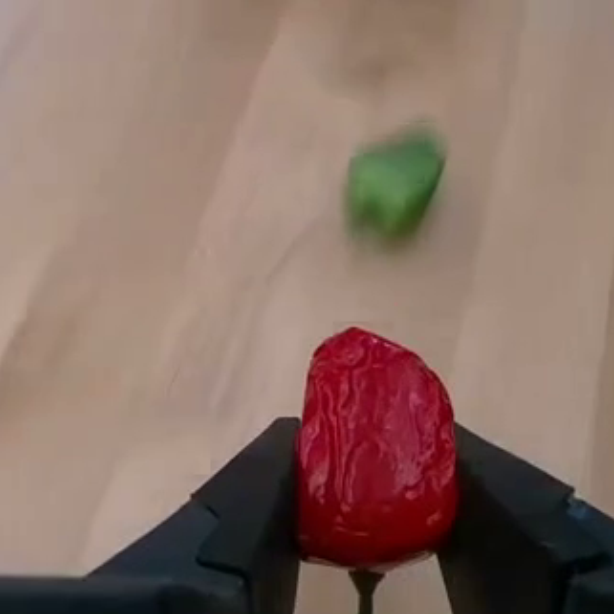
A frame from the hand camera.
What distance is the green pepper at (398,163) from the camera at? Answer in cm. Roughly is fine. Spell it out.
Twenty centimetres
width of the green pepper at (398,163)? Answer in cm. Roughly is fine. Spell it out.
Three centimetres
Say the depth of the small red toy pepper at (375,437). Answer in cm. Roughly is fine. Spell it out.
Nine centimetres
